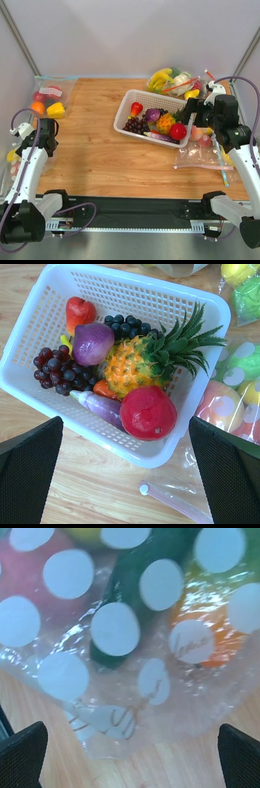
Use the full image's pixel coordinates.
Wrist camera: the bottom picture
To get my fingers lined up with the zip-top bag @ 205,699, which way and how far do I move sideways, in inches?

Estimate: 2.4 in to the right.

Along the direction of approach, how far does the dark green cucumber @ 127,588 lie ahead of the tips, in inches?

Something like 3.0 in.

Follow the gripper's pointing line: does it get within 0.9 in of the dark green cucumber @ 127,588? Return a boolean.

false

